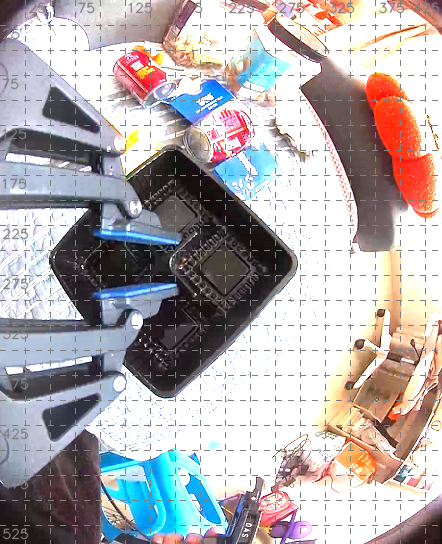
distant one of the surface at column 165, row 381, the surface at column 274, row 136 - the surface at column 274, row 136
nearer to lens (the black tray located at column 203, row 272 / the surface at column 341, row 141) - the black tray located at column 203, row 272
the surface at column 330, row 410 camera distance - 98.4 cm
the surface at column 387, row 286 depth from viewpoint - 118.1 cm
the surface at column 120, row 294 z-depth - 7.3 cm
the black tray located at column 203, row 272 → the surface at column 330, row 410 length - 145.5 cm
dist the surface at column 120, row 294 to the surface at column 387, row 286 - 163.8 cm
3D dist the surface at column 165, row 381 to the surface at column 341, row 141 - 50.0 cm
